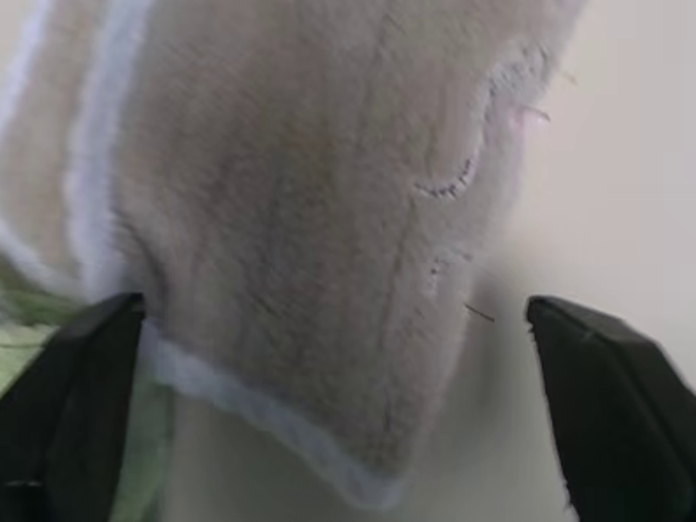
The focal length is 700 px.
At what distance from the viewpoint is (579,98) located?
158 millimetres

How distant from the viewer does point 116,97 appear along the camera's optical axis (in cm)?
16.5

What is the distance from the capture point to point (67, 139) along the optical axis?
0.173 metres

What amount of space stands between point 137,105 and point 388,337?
8.2 cm

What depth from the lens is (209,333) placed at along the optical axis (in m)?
0.165

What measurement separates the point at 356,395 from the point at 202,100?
0.078 m

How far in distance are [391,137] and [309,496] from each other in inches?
3.55

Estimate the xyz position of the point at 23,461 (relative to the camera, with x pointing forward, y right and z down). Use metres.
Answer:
(0.074, -0.036, 0.022)

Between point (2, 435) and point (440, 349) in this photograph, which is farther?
point (440, 349)

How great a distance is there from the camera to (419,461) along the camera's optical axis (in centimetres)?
16.8

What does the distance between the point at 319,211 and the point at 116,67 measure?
0.206 ft

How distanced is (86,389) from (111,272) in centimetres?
7.8

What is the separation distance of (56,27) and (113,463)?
0.124 m

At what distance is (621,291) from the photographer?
0.526 feet

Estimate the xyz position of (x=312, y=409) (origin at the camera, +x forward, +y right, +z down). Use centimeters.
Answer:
(16.7, -0.9, 3.5)

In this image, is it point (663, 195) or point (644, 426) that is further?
point (663, 195)

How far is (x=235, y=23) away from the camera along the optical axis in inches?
6.15

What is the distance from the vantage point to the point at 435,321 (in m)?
0.161

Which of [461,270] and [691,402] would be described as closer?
[691,402]

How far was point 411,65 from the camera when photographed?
0.154 m

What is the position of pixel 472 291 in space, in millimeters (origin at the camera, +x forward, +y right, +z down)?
(161, 27, 7)
